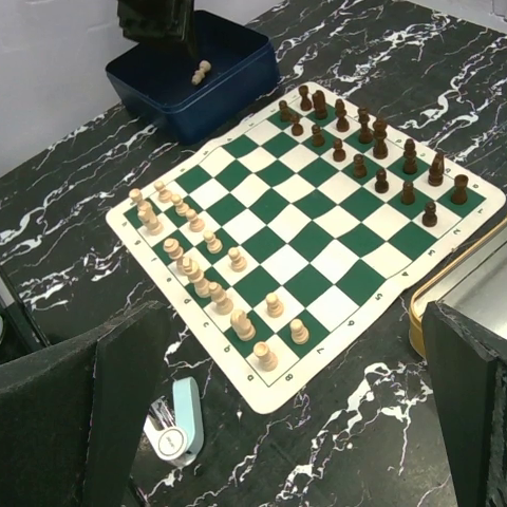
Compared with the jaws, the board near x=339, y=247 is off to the right.
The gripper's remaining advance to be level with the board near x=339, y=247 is 229 millimetres.
